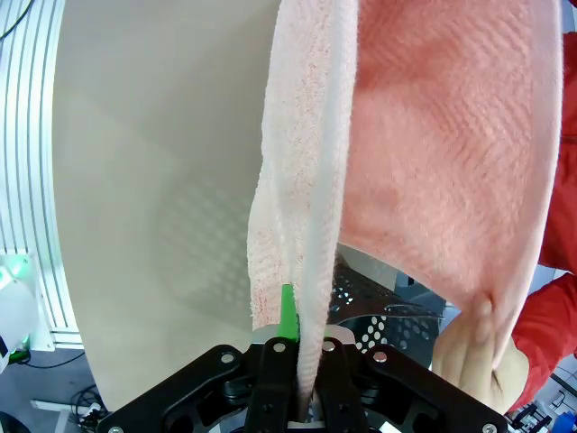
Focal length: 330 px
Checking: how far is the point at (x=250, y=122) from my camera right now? 45.9 cm.
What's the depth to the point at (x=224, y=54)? 42.1 cm.
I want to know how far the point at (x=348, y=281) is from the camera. 45.4 cm.
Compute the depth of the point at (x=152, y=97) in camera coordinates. 40.9 cm.
